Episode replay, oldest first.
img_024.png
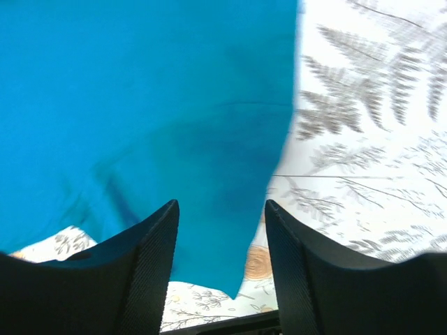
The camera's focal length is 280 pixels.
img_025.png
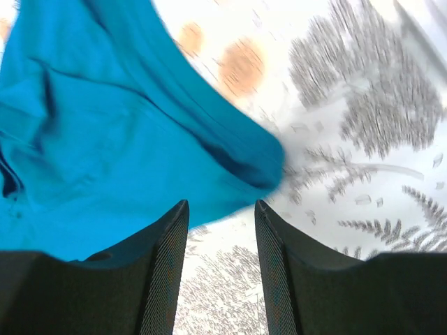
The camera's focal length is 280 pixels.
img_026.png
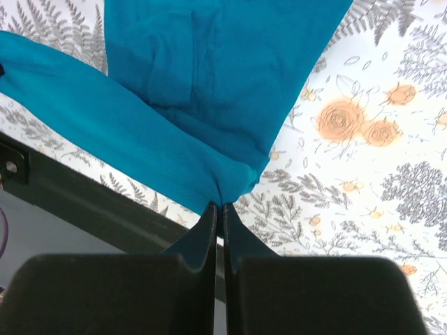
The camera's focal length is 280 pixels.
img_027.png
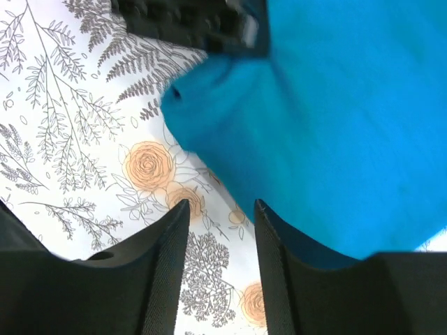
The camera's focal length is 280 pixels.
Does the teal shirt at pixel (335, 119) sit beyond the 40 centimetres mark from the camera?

No

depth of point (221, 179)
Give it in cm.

21.1 centimetres

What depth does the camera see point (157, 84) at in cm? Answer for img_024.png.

17.8 centimetres

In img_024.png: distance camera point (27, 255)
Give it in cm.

27.5 centimetres

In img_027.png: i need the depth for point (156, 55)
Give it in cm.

20.5 centimetres

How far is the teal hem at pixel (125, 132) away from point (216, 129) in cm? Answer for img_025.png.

7.4 centimetres

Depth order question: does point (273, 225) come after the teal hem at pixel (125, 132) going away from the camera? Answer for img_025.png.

No

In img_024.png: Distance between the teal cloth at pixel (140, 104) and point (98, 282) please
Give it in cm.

15.1 centimetres

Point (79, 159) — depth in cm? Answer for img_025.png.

24.0 centimetres

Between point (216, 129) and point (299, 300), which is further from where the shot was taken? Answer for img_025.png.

Point (216, 129)

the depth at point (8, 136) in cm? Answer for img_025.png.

22.4 centimetres

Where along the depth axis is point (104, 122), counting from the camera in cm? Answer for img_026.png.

19.1 centimetres

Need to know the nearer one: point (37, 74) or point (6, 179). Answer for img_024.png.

Point (37, 74)

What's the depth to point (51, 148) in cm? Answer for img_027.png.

21.8 centimetres

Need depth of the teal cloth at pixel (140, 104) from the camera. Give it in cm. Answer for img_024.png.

18.6 centimetres

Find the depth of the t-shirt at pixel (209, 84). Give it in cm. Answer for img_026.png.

27.9 centimetres

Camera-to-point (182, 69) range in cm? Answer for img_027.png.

20.6 centimetres

